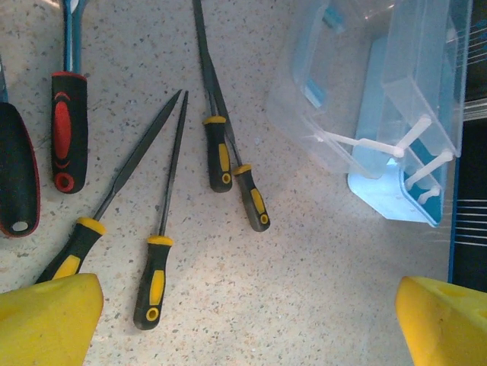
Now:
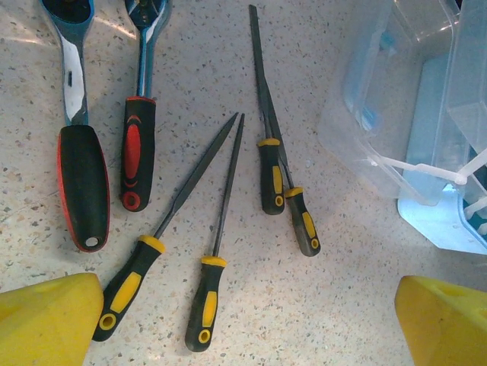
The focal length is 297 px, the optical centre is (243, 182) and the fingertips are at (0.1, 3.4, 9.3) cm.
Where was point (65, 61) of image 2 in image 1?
out of view
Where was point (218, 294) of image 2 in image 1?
[165, 273]
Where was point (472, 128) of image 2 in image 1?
[406, 103]
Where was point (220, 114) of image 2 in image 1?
[162, 92]
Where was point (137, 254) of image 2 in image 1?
[75, 237]
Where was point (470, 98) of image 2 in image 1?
[401, 74]
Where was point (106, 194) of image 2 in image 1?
[34, 176]
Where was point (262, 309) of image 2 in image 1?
[213, 285]
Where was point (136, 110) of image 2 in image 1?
[64, 87]
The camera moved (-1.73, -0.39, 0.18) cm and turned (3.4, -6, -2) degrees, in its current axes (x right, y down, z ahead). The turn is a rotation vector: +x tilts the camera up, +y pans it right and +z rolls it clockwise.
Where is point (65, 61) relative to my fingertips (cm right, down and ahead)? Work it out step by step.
Match in image 1: out of view, so can't triangulate
Depth by eye ≈ 15.9 cm
Right of the camera ≈ -9.7 cm
Down from the camera ≈ -6.6 cm
From the fingertips = (right, down, depth) - fingertips = (-9.7, -6.6, 15.9) - (0.1, 3.4, 9.3) = (-9.8, -10.0, 6.6) cm
Between the fingers? no
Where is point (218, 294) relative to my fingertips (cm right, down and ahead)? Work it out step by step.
Match in image 1: (165, 273)
Lens distortion: small
With the camera's turn undone = (165, 273) rotated by (-3.4, 6, 2) degrees = (193, 288)
Parallax in x = 193 - 218 = -25 px
Pixels from centre = 193 - 243 = -50 px
Depth = (focal length * move right - pixels from centre * move ahead) / parallax = (297 * (-1.73) - (-50) * 0.18) / (-25) = (-513.81 - (-9)) / (-25) = -504.81 / (-25) = 20.2 cm
Right of the camera = (x - centre x) * depth / focal length = (218 - 243) * 20.2 / 297 = -1.7 cm
Down from the camera = (y - centre y) * depth / focal length = (294 - 182) * 20.2 / 297 = 7.6 cm
From the fingertips = (right, down, depth) - fingertips = (-1.7, 7.6, 20.2) - (0.1, 3.4, 9.3) = (-1.8, 4.2, 10.9) cm
Between the fingers? no
